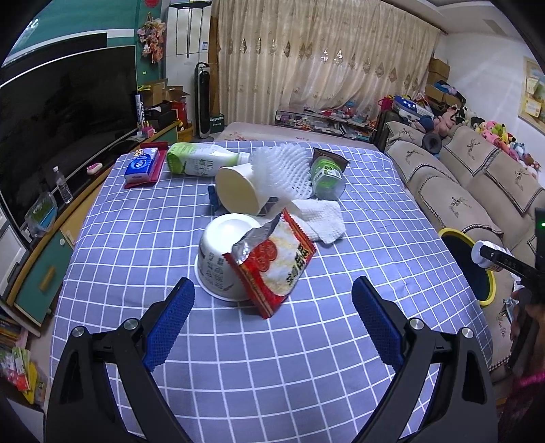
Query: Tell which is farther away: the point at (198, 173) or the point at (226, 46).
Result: point at (226, 46)
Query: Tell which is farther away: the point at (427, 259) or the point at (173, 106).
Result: point at (173, 106)
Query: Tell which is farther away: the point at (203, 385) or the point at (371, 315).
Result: point at (203, 385)
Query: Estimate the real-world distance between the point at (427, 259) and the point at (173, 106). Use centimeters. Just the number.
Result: 231
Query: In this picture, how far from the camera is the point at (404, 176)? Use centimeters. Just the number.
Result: 152
